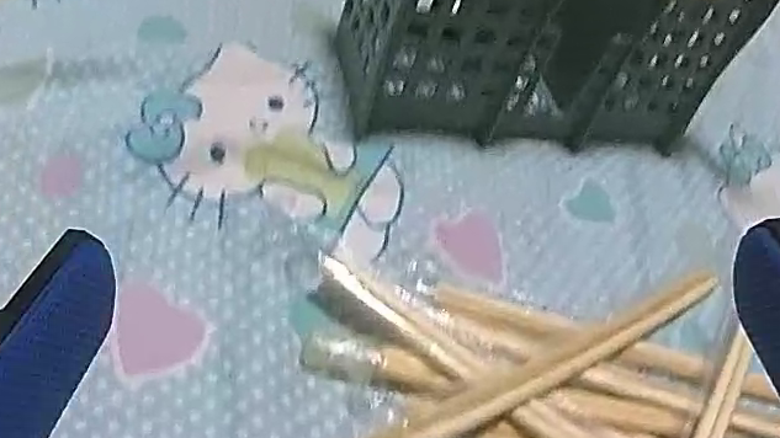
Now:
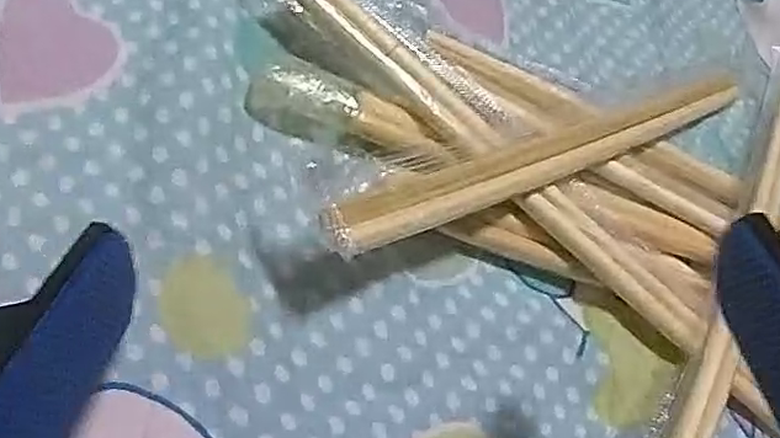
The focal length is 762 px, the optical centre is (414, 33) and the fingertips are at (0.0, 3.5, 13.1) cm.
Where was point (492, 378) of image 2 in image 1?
out of view
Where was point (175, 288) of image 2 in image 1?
out of view
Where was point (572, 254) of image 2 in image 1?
out of view
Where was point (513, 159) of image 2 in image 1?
[506, 383]
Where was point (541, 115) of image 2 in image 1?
[531, 342]
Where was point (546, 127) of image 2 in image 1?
[534, 353]
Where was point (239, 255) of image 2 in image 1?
out of view
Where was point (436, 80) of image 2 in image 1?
[442, 332]
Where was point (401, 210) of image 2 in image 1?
[418, 431]
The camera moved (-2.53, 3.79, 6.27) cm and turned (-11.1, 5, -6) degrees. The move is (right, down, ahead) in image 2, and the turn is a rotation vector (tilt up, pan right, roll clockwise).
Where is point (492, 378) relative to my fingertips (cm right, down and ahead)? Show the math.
In image 1: out of view, so can't triangulate
Depth: about 15.4 cm
Right of the camera: about 1.7 cm
Down from the camera: about 7.6 cm
Offset = (right, down, depth) - fingertips = (1.7, 7.6, 15.4) - (0.0, 3.5, 13.1) = (1.7, 4.1, 2.3) cm
Between the fingers? no
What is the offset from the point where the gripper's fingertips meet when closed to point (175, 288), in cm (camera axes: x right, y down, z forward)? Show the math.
In image 1: out of view, so can't triangulate
Depth: about 13.5 cm
Right of the camera: about -4.6 cm
Down from the camera: about 4.9 cm
Offset = (right, down, depth) - fingertips = (-4.6, 4.9, 13.5) - (0.0, 3.5, 13.1) = (-4.6, 1.4, 0.4) cm
Between the fingers? maybe
